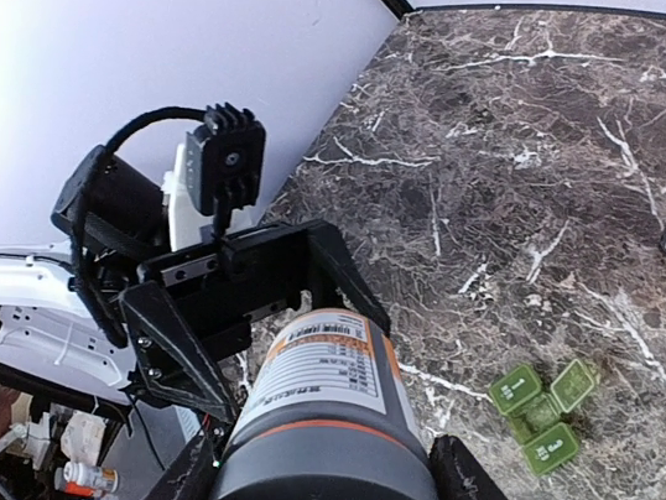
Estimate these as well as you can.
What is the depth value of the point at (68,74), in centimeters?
Roughly 52.5 cm.
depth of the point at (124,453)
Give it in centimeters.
I'd estimate 72.7 cm.
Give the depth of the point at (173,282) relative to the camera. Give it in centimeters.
Depth: 22.1 cm.
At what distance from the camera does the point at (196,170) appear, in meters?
Approximately 0.194 m.
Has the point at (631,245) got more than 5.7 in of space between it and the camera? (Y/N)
Y
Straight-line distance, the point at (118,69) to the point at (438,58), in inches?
~19.6 in
